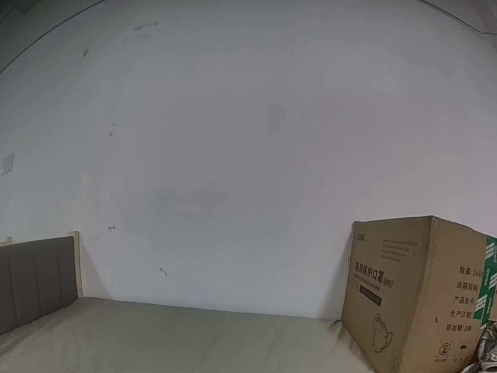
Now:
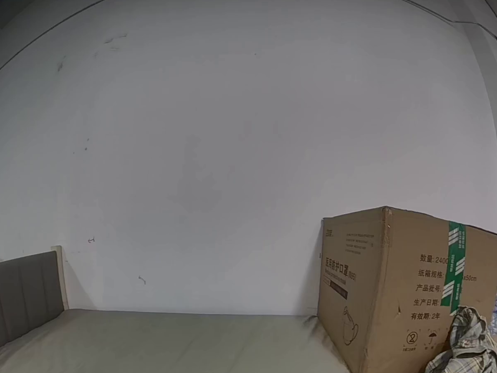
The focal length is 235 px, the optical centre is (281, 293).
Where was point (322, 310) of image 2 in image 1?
[348, 315]
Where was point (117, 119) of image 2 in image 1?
[145, 105]
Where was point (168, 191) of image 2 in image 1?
[197, 182]
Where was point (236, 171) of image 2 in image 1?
[268, 167]
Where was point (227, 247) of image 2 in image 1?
[254, 244]
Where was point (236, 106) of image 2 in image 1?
[271, 101]
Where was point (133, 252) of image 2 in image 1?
[155, 242]
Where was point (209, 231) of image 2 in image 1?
[237, 226]
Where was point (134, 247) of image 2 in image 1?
[156, 238]
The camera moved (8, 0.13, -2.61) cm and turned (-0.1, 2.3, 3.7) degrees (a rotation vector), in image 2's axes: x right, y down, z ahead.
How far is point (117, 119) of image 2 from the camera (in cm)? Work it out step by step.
In image 1: (145, 105)
Lens distortion: too large to triangulate
Depth by eye ≈ 85.0 cm
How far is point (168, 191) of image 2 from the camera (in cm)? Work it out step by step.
In image 1: (197, 182)
Lens distortion: too large to triangulate
Depth by eye ≈ 99.7 cm
